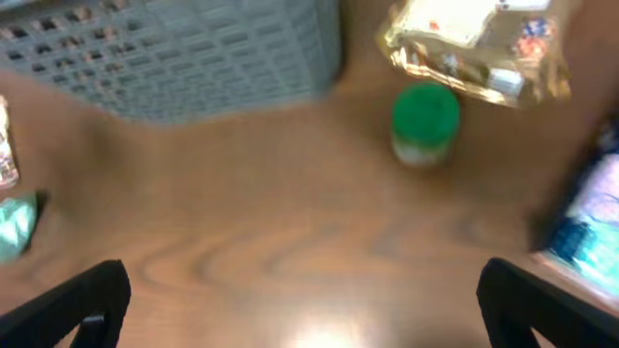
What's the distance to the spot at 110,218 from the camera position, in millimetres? 478 millimetres
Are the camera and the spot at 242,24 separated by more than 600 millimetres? No
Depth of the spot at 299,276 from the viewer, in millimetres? 376 millimetres
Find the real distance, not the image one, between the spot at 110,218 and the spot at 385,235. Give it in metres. 0.408 metres
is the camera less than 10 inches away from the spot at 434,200 No
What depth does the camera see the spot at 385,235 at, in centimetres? 36.5 centimetres
